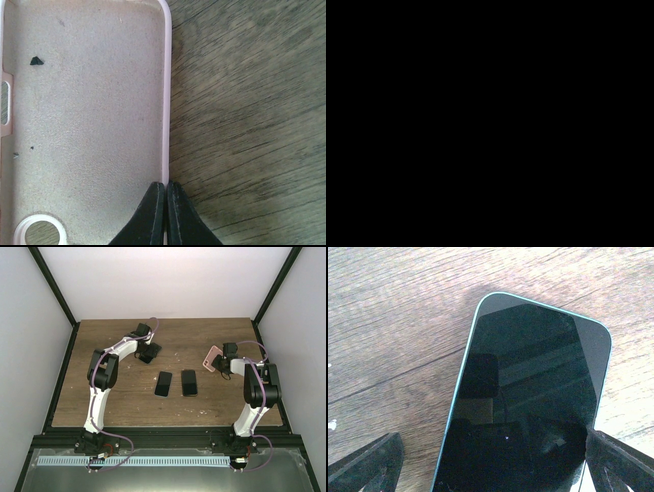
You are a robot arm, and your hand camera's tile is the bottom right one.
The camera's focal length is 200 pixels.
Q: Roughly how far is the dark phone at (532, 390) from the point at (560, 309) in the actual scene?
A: 44 mm
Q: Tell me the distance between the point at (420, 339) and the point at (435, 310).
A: 17 mm
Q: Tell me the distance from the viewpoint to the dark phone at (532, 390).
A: 99 mm
